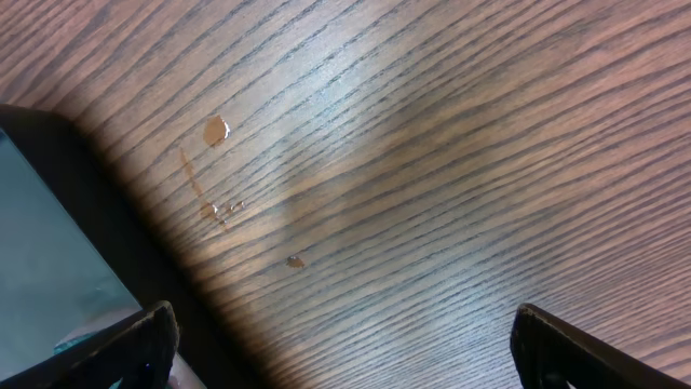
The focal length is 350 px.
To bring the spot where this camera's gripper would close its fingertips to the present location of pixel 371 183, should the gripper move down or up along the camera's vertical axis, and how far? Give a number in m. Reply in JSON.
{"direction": "up", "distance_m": 0.040}

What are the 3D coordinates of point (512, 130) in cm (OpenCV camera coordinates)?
(7.9, -2.9, 16.2)

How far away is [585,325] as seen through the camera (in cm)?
18.4

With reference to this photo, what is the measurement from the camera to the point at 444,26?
6.07 inches

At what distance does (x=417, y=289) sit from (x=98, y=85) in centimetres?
19.2

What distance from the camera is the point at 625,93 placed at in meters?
0.155

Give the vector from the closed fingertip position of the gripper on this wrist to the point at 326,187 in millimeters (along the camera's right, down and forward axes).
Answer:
(-8, -38, 81)

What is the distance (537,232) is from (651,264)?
59mm

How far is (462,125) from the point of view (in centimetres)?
16.3

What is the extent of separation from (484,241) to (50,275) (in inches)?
9.43

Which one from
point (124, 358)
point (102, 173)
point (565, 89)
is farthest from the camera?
point (102, 173)

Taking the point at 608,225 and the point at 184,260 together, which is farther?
the point at 184,260

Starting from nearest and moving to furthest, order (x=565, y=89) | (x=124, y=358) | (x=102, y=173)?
(x=124, y=358), (x=565, y=89), (x=102, y=173)

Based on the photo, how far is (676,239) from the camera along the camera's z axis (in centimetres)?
16.9

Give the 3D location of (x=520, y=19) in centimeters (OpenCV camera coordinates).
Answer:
(7.8, -7.5, 15.1)

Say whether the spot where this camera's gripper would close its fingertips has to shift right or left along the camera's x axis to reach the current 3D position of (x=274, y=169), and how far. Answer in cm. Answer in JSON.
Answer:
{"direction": "left", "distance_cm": 3.4}

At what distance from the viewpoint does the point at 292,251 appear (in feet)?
0.609

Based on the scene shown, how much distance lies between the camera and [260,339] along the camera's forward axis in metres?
0.201

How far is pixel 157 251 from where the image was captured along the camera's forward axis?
186mm

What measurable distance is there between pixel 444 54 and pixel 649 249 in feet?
0.457

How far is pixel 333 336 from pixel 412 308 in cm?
4.8

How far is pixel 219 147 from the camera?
0.574 ft

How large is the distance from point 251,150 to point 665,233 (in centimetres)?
20.6

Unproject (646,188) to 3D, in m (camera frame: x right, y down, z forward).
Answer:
(0.144, -0.002, 0.164)

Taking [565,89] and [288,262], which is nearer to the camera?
[565,89]

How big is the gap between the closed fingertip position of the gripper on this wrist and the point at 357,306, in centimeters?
10.0

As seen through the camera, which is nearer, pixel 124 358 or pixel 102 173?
pixel 124 358
